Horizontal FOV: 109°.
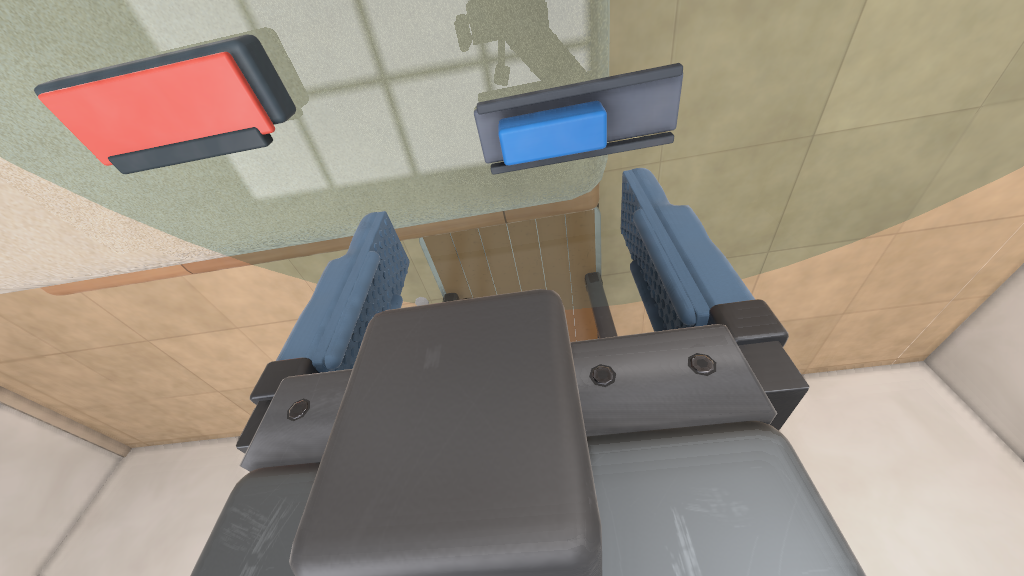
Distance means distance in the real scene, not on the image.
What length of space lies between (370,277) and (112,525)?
10.676 ft

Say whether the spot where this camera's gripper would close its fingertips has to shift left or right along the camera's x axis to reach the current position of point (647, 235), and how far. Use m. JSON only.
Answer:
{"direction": "right", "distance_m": 0.044}

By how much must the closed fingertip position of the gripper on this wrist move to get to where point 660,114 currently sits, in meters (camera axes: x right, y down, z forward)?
(0.134, -0.126, 0.172)

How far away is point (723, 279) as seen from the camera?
0.303ft

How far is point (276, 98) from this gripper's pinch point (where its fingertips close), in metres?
0.265

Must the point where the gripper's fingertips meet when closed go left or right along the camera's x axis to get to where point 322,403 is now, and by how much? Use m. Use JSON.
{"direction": "left", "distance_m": 0.036}

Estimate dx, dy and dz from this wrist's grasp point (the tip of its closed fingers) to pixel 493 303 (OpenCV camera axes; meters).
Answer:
(-0.001, 0.031, -0.100)

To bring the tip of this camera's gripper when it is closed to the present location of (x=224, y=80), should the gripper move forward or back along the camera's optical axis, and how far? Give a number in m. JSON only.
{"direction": "forward", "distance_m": 0.119}

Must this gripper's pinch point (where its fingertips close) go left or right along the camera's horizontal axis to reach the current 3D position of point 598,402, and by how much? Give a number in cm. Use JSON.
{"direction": "right", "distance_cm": 1.8}

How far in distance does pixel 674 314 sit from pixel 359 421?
86mm

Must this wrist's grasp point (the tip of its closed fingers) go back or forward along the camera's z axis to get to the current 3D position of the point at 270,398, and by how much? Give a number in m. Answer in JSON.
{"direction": "back", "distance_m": 0.065}

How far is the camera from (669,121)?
0.332 meters

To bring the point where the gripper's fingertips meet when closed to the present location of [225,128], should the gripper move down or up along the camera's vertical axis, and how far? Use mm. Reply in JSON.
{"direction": "up", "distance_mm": 101}

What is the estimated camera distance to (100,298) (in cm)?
150.3

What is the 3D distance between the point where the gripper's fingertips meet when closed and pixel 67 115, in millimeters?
386

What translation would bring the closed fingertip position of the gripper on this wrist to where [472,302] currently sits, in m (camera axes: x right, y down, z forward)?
(-0.004, 0.031, -0.099)

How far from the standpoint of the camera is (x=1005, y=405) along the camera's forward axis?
161.9 cm

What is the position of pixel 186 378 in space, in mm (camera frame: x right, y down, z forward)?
(-1685, 469, 1909)

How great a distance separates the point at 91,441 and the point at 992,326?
15.691ft

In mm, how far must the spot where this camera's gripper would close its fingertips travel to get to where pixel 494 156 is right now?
218
